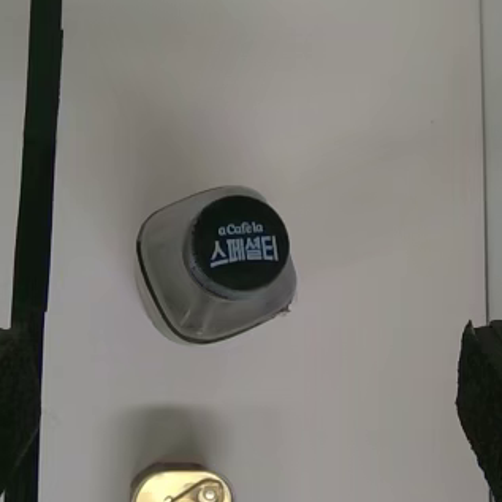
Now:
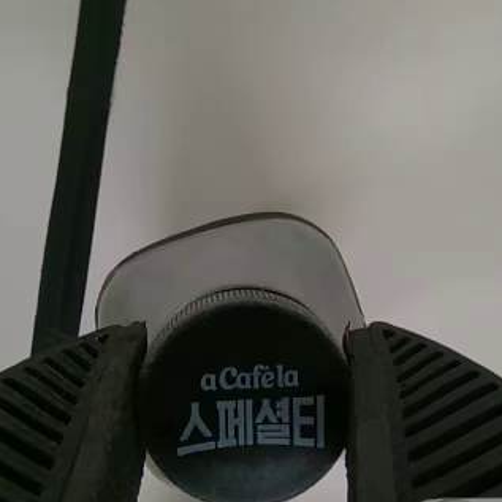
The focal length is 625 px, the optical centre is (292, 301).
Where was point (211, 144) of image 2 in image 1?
[131, 164]
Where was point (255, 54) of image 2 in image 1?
[155, 102]
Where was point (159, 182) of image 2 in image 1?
[97, 193]
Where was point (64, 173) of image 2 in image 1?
[25, 192]
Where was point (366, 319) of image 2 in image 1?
hidden
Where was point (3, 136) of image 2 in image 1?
out of view
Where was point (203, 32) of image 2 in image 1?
[117, 90]
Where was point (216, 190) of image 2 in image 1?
[138, 195]
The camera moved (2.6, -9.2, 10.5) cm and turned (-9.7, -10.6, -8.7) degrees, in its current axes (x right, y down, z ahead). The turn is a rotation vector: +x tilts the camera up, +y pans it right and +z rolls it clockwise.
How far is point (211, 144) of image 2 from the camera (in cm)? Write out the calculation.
Match in image 1: (131, 164)
Lens distortion: small
With the camera's turn undone = (131, 164) rotated by (9.7, 10.6, 8.7) degrees = (275, 38)
Disparity in y = 38 - 144 = -106 px
Pixels from centre = 38 - 301 = -263 px
Depth = (focal length * move down - pixels from centre * move ahead) / disparity = (625 * (-9.2) - (-263) * 10.5) / (-106) = (-5750 - (-2761.5)) / (-106) = -2988.5 / (-106) = 28.2 cm
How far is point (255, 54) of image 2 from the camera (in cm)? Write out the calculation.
Match in image 1: (155, 102)
Lens distortion: small
With the camera's turn undone = (155, 102) rotated by (9.7, 10.6, 8.7) degrees = (308, -28)
Disparity in y = -28 - 54 = -82 px
Pixels from centre = -28 - 301 = -329 px
Depth = (focal length * move down - pixels from centre * move ahead) / disparity = (625 * (-9.2) - (-329) * 10.5) / (-82) = (-5750 - (-3454.5)) / (-82) = -2295.5 / (-82) = 28.0 cm
